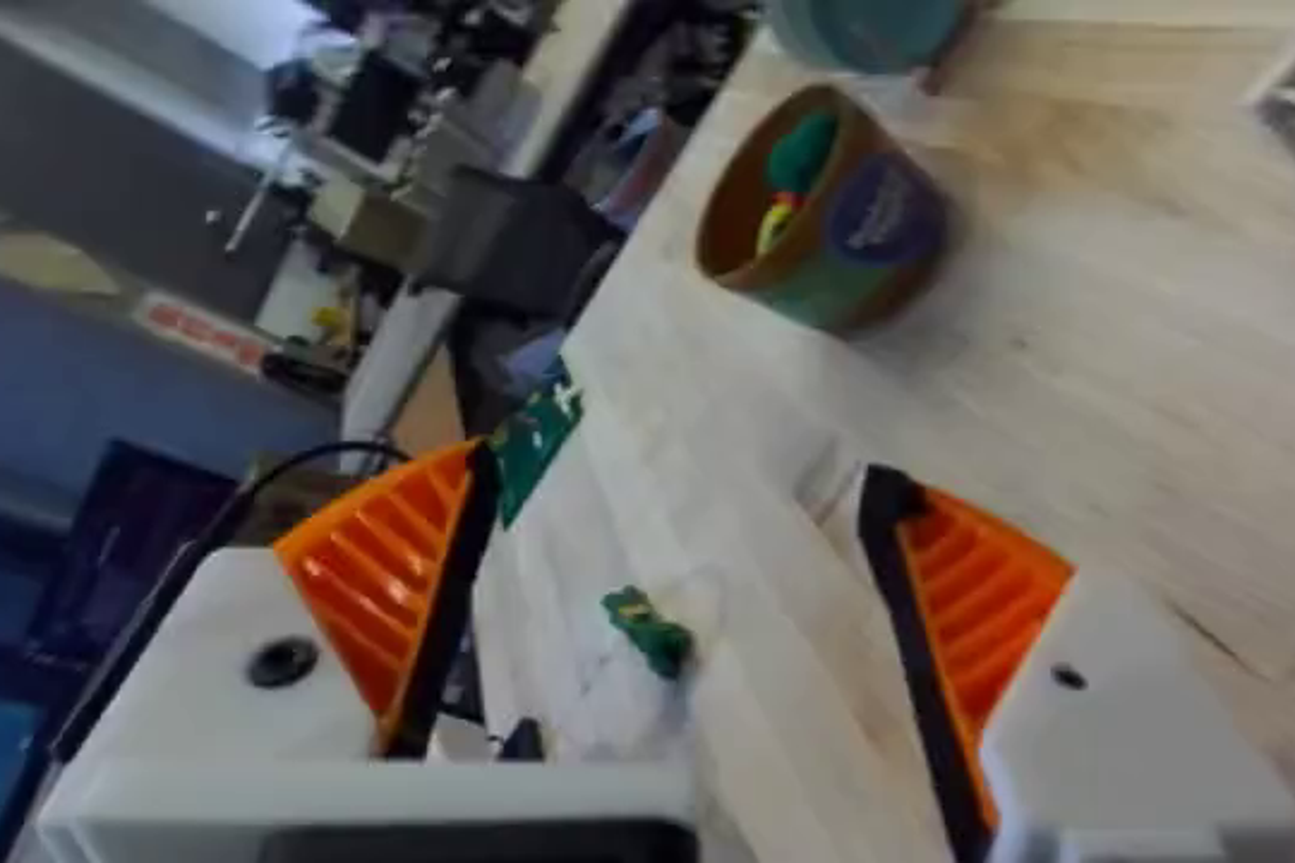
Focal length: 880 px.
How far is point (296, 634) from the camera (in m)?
0.147
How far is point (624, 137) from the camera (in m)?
1.171
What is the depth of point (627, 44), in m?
2.174
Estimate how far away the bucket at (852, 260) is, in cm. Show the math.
Actual size ≈ 12.0 cm
Edge pixels: (749, 297), (900, 146)
Size in pixels = √((900 − 749)² + (297 − 146)²) = 214 px
Distance from the camera = focal length × actual size ÷ size in pixels = 880 × 12.0 ÷ 214 = 49.3 cm
